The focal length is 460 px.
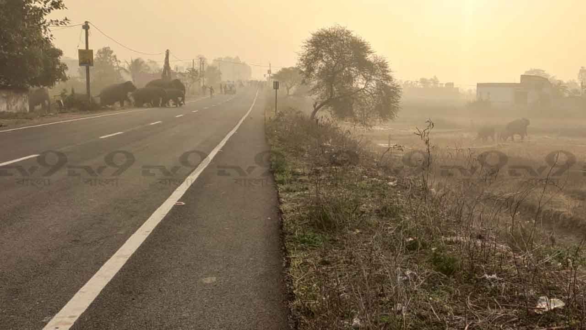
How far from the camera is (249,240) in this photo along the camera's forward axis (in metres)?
5.05

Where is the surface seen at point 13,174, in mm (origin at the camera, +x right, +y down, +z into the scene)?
(-4817, 170, 7949)

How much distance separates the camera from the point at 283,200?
284 inches

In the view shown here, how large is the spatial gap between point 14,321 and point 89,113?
24.9 meters

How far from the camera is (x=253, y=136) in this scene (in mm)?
17172

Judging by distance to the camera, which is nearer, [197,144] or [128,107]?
[197,144]

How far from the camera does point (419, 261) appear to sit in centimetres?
457

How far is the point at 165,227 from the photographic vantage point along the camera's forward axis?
17.5 ft

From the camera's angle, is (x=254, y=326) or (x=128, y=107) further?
(x=128, y=107)

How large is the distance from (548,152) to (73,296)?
34934 millimetres

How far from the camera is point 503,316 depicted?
11.2 feet

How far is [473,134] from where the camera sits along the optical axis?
49.0 metres

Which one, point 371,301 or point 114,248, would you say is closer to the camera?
point 371,301

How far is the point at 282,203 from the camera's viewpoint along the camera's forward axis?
22.9 feet

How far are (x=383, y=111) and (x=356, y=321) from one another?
2820 centimetres

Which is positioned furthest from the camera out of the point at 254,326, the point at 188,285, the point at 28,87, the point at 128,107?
the point at 128,107

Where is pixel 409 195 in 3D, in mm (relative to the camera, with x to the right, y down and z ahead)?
(1657, 431, 6523)

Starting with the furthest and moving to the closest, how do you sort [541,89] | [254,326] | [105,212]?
[541,89]
[105,212]
[254,326]

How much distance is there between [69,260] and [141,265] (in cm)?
69

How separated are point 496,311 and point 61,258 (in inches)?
148

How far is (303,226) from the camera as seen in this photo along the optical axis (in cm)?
568

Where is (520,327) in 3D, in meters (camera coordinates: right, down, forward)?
(1.62, 1.15, 3.27)

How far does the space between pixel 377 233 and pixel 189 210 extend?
265cm
